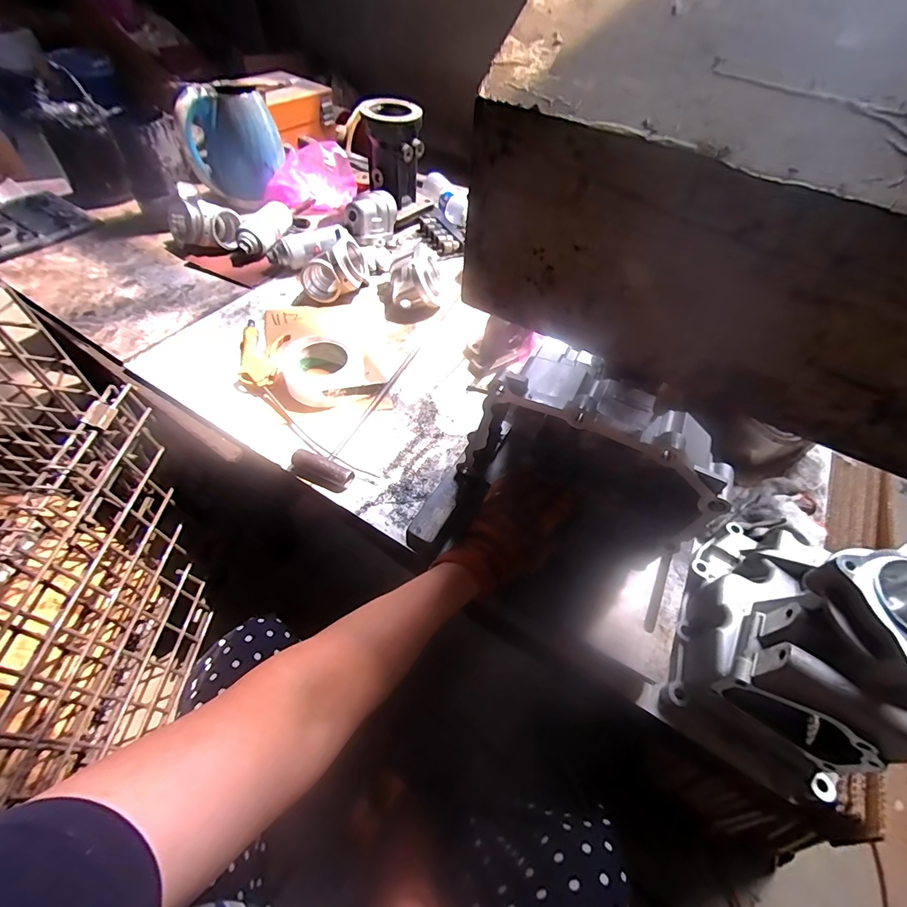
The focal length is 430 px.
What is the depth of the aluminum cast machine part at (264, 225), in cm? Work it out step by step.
Edges: (239, 249), (285, 204)
Physical size ≈ 13.5 cm
Apparent size = √((285 - 239)² + (249 - 204)²) = 64 px
Depth = focal length · physical size / apparent size = 430 · 13.5 / 64 = 90.7 cm
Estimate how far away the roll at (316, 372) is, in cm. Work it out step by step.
Edges: (279, 372), (364, 372)
Physical size ≈ 13.2 cm
Apparent size = 364 - 279 = 85 px
Depth = focal length · physical size / apparent size = 430 · 13.2 / 85 = 66.8 cm
